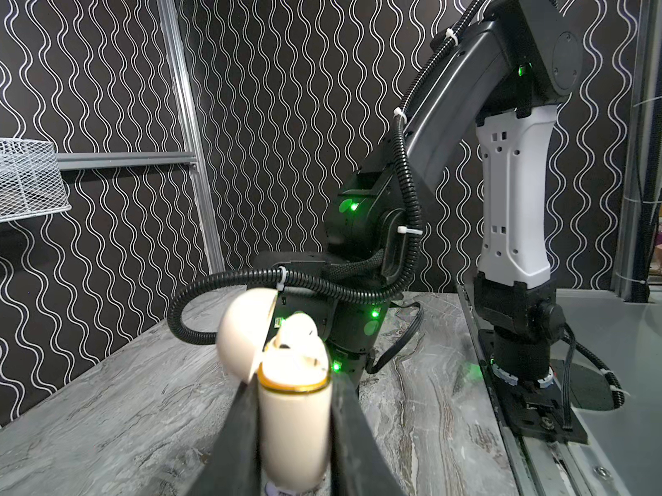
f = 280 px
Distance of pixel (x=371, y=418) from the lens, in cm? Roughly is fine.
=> 39 cm.
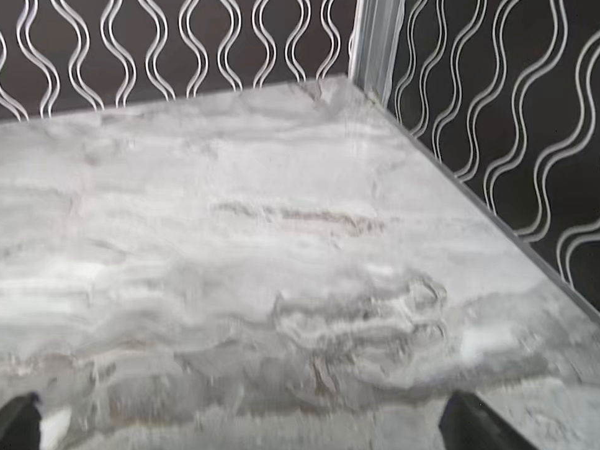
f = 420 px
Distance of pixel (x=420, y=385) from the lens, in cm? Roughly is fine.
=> 23 cm.
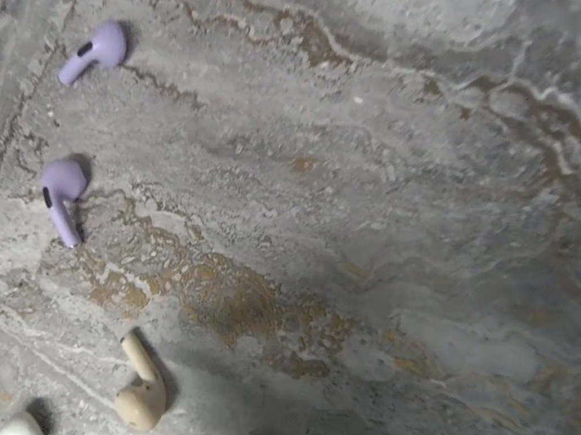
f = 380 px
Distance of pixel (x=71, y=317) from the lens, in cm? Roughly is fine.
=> 13 cm.
